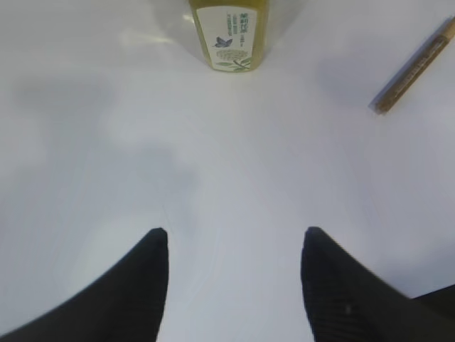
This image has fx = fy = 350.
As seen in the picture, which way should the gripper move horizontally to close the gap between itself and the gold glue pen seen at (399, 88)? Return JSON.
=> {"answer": "right"}
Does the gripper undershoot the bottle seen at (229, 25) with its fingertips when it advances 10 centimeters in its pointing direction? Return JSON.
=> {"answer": true}
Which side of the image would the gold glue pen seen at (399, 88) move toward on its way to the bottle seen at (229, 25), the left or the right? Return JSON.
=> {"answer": "left"}
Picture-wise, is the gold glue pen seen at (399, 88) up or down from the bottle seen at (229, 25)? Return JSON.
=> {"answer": "down"}
